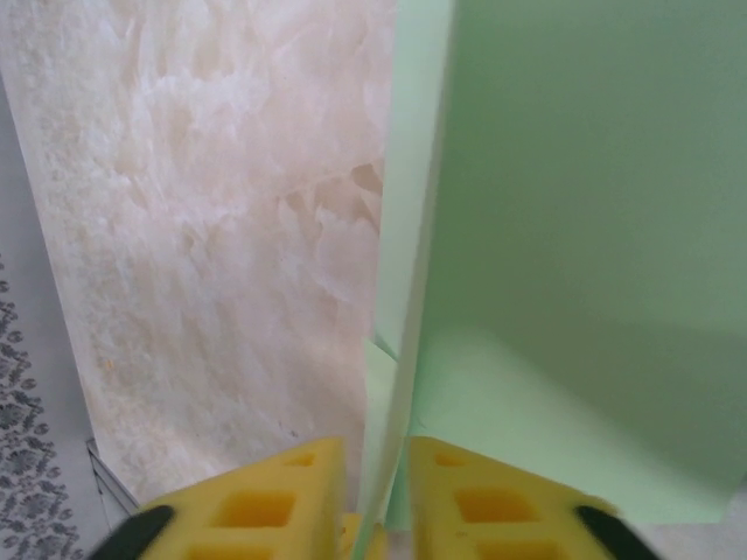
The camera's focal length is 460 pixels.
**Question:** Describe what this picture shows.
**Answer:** Yellow gripper fingers are around the edge of a folded light green sheet, which lies on a pale, marble-patterned surface.

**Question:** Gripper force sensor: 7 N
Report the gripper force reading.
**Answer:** 7 N

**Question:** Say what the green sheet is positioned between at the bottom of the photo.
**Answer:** The two yellow gripper fingers.

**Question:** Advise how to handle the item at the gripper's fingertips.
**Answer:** Grip gently to avoid creasing it.

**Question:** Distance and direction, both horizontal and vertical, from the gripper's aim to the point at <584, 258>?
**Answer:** right by 4.3 centimeters and up by 3.6 centimeters

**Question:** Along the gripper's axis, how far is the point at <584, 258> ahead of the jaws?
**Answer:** 2.0 centimeters

